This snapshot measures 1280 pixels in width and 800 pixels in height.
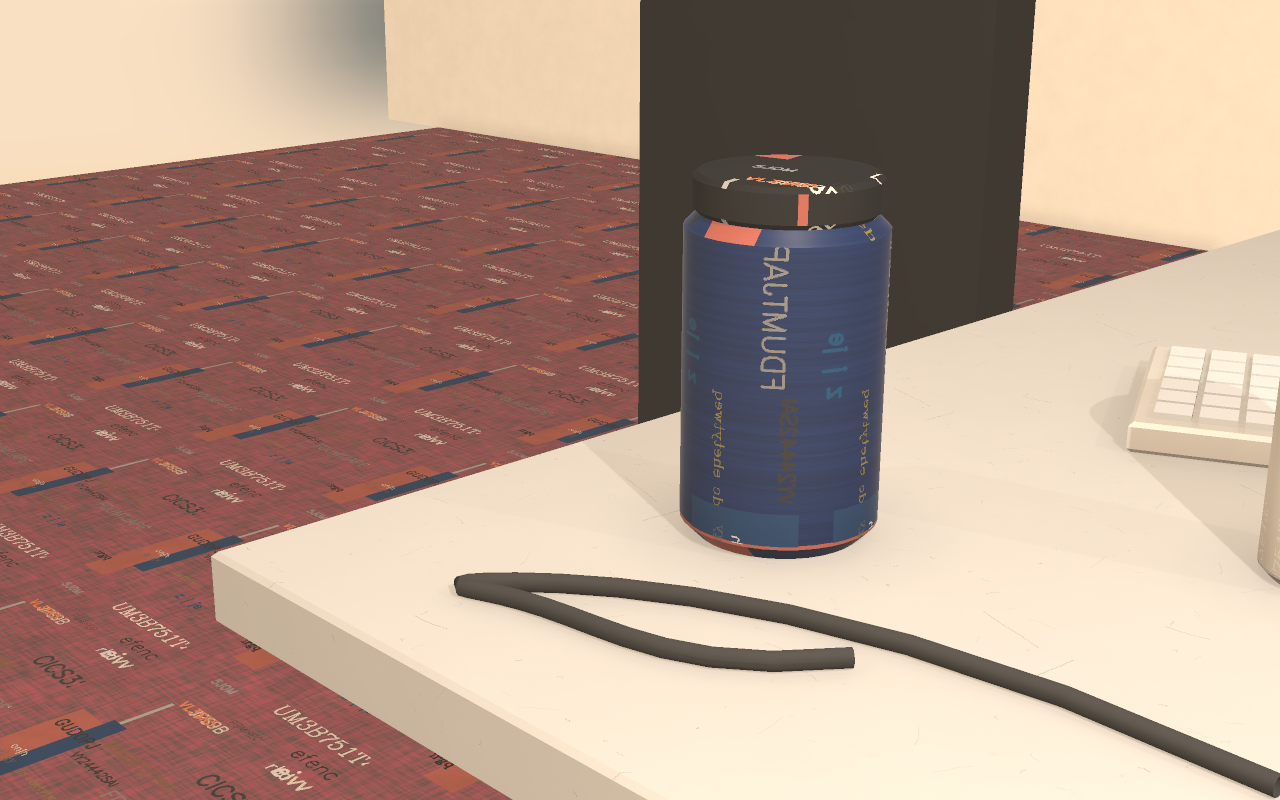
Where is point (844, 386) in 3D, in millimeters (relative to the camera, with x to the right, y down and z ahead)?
(73, -5, 610)

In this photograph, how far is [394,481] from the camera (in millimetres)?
2669

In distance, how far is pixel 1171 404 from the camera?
0.755 m

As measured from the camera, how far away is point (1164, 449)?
73.8cm

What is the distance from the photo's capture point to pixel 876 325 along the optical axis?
615 mm

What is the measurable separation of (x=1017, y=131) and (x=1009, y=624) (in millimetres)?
1445

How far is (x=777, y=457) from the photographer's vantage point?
2.012ft

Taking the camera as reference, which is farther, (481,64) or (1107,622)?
(481,64)

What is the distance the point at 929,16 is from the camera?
1.926 m

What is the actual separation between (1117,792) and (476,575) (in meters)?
0.232

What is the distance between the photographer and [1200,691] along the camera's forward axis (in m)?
0.534

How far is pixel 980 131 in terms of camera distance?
190.8cm

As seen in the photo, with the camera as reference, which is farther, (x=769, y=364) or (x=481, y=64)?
(x=481, y=64)

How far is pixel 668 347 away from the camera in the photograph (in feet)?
7.726

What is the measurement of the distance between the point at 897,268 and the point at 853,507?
1.438 m

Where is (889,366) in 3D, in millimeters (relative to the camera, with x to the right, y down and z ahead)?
(127, -17, 866)

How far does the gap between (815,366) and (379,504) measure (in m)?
0.191

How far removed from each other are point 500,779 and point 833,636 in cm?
12.1

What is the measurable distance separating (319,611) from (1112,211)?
4.049 metres

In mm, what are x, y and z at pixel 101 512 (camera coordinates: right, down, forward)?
(-800, 167, 2539)
